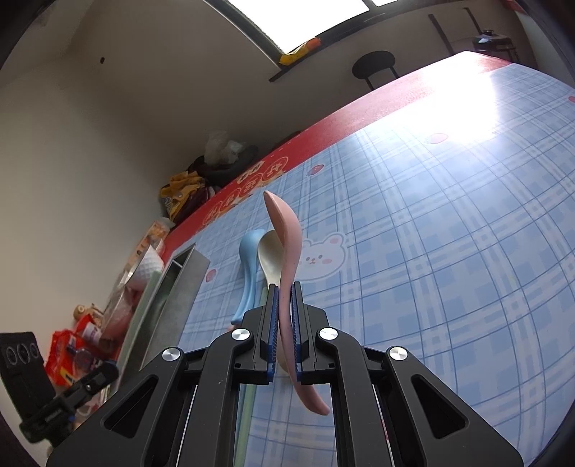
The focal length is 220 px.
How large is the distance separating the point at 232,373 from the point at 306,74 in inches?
49.82

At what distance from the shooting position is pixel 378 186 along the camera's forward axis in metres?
0.199

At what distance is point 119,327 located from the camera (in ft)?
1.503

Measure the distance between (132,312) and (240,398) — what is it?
55.8cm

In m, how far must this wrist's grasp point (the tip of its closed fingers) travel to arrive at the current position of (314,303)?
0.043

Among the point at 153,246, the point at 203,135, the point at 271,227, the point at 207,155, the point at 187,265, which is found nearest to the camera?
the point at 271,227

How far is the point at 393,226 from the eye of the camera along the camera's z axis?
159 mm

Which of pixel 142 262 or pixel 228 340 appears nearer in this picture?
pixel 228 340

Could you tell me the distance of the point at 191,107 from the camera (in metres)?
1.115

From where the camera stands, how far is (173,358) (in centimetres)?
6.2

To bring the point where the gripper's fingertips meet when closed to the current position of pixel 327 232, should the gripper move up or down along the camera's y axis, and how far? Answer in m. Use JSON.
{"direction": "up", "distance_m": 0.042}

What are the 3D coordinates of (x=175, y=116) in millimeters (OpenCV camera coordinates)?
(-697, -787, 1156)

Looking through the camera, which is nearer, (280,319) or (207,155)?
(280,319)

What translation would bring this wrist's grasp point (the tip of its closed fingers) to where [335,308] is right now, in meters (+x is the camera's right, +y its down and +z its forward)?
(0.035, 0.013, 0.019)

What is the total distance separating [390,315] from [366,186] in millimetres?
140

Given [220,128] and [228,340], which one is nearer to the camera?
[228,340]

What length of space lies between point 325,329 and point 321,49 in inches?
49.29

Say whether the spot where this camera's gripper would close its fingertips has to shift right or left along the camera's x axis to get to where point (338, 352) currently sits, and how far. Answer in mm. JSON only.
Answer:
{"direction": "right", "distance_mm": 18}

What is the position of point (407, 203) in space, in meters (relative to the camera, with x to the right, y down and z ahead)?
(0.102, -0.029, 0.160)

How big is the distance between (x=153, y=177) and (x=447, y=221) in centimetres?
133.4

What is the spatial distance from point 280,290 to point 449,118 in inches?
10.70

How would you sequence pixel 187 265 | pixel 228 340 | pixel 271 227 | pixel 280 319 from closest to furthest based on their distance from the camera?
pixel 228 340 → pixel 280 319 → pixel 271 227 → pixel 187 265

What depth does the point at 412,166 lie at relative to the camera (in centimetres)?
18.2

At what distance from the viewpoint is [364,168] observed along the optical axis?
236mm

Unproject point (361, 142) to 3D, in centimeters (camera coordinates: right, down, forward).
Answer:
(11.0, -13.7, 28.0)

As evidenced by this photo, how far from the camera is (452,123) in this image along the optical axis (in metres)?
0.172

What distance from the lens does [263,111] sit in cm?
110.6
